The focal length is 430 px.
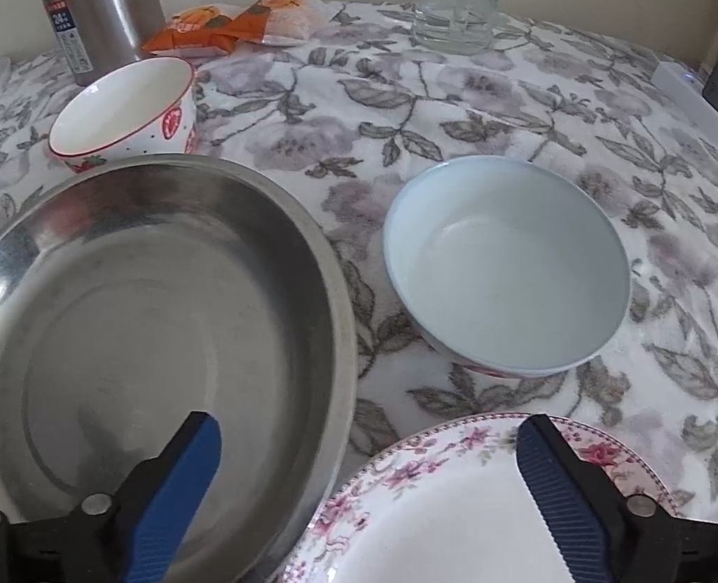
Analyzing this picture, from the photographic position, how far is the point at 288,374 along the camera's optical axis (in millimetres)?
174

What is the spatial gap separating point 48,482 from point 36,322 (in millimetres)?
91

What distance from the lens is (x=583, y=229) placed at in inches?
7.48

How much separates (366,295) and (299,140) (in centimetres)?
13.8

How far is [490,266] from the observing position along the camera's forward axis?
0.668 ft

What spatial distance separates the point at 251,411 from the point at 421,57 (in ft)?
1.12

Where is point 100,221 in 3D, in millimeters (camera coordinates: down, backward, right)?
(-41, -214, -152)

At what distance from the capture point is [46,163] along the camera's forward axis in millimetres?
303

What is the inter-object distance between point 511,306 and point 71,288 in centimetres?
23.5

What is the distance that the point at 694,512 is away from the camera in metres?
0.15

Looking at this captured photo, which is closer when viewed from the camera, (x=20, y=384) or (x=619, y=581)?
(x=619, y=581)

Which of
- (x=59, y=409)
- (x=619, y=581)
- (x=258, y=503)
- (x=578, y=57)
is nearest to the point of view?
(x=619, y=581)

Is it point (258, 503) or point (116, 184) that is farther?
point (116, 184)

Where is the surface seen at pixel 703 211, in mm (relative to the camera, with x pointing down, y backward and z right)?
(-66, -255, 275)

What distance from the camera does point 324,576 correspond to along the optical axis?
14.4 centimetres

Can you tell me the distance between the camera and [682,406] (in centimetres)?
18.1

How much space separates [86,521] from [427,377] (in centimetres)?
16.4

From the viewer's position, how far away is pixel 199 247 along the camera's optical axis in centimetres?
20.7

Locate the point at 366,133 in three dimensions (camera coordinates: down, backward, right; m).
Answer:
(-0.114, -0.293, 0.005)

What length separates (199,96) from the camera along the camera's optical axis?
0.33 m

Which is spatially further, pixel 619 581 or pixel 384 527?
pixel 384 527

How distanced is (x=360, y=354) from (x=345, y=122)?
0.18 m

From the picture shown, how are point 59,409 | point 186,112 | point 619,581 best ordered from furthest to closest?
point 186,112 > point 59,409 > point 619,581
